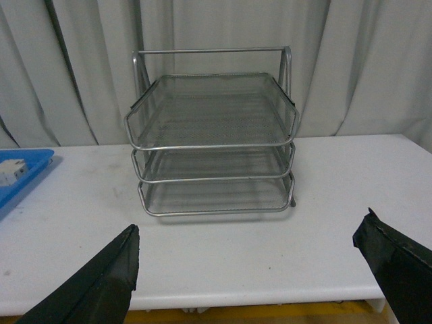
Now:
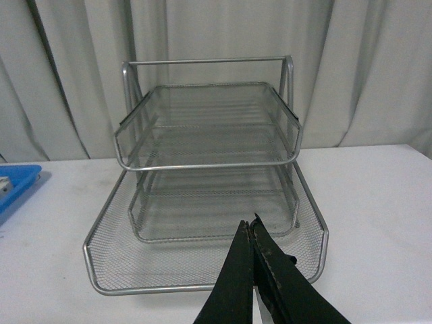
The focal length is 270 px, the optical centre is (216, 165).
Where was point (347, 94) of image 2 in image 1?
[343, 85]
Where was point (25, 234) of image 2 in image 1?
[42, 210]
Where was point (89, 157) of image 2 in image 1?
[98, 143]
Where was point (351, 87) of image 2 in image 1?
[347, 78]
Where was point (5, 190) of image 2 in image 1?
[21, 171]
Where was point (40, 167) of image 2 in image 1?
[52, 152]
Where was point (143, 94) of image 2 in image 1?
[150, 82]
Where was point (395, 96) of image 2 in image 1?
[390, 87]
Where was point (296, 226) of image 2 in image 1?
[292, 204]
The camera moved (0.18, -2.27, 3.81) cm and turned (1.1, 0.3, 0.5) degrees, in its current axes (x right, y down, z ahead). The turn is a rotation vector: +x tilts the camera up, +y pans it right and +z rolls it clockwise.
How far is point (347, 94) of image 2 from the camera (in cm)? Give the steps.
Match in image 1: (343, 85)
Lens distortion: small
Corrected for the turn = (343, 85) rotated by (-1.1, -0.3, -0.5) degrees = (340, 90)
Shift in x = 340 - 347 = -7 px, too small to triangulate
Depth ≈ 64.5 cm
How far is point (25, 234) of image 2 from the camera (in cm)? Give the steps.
Match in image 1: (42, 210)
Lens distortion: small
Corrected for the turn = (42, 210) rotated by (-1.1, -0.3, -0.5) degrees = (40, 217)
Shift in y = 217 - 234 = -17 px
Pixels from centre = 217 - 165 = 52 px
Depth = (focal length · move down - pixels from centre · move ahead) / shift = (270 · (-2.27) - 52 · 3.81) / (-17) = (-612.9 - 198.12) / (-17) = -811.02 / (-17) = 47.7 cm
